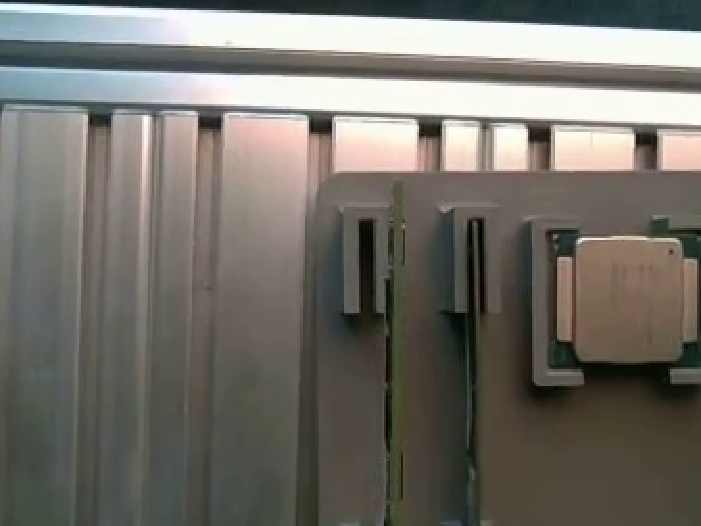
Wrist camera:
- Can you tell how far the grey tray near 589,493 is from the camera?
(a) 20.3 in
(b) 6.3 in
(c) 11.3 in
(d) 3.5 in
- c
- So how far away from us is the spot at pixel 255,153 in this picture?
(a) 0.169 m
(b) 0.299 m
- b
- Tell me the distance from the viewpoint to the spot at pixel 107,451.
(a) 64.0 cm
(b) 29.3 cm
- b
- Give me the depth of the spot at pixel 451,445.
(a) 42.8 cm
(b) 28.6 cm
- b
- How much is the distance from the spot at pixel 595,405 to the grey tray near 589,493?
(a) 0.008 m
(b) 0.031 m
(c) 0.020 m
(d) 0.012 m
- b
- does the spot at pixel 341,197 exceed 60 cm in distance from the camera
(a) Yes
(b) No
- b
